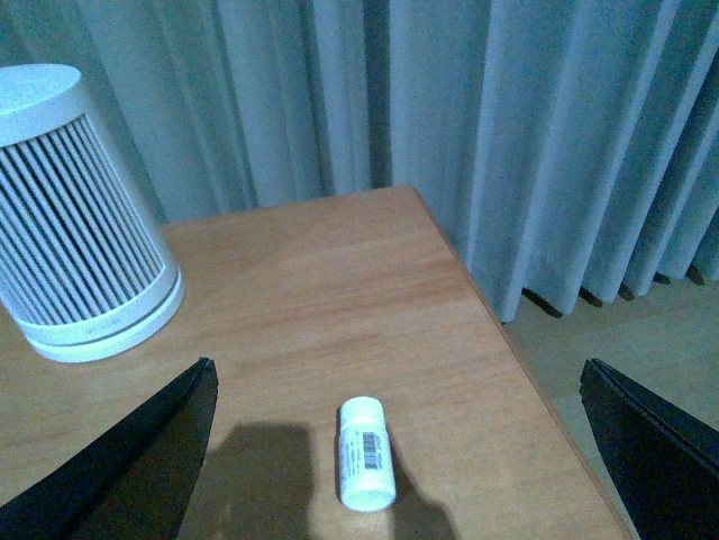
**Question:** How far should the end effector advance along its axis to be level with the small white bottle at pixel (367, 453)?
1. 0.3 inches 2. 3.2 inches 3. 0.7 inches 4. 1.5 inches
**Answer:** 2

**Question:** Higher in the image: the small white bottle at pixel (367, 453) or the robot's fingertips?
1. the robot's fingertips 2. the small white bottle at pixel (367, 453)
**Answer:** 1

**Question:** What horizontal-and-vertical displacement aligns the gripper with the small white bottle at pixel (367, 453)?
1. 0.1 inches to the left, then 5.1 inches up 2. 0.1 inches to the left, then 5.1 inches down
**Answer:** 2

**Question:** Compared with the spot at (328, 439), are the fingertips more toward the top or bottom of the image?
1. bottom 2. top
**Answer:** 2

